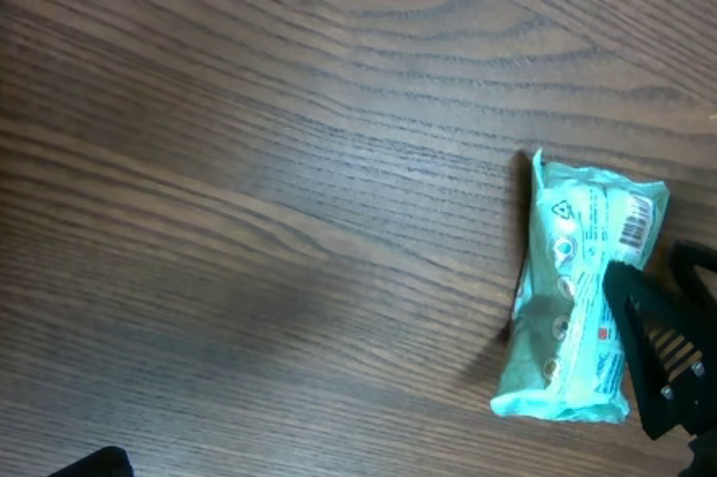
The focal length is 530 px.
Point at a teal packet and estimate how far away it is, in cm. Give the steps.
Position in the image: (598, 211)
Edges: (559, 418), (602, 170)
Size in pixels = √((602 − 559)² + (418 − 170)²) = 252 px
True size ≈ 12.2 cm
Distance = focal length × true size / size in pixels = 530 × 12.2 / 252 = 25.7 cm
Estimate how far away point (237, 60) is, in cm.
21.7
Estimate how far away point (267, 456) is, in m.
0.26
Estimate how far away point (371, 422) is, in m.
0.27
